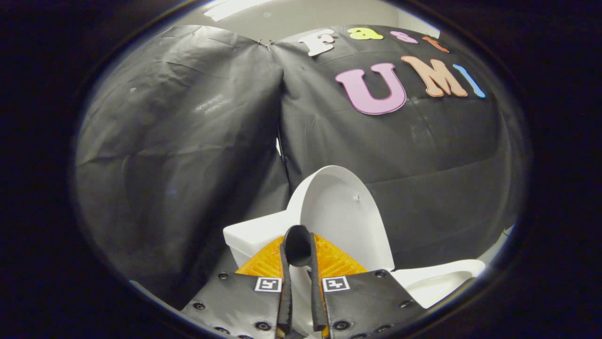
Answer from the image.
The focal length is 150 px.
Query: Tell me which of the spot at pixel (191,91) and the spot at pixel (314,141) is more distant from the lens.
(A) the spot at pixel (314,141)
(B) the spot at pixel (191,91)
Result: (A)
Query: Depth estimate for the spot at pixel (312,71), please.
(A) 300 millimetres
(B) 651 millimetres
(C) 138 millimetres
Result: (B)
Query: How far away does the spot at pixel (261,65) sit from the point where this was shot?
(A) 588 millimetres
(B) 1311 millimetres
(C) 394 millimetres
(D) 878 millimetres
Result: (A)
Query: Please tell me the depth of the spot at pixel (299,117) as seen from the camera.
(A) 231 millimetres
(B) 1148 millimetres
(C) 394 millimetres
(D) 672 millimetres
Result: (D)
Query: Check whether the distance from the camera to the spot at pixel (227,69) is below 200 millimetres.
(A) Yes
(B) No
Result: (B)
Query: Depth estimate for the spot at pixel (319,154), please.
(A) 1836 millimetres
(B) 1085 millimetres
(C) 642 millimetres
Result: (C)
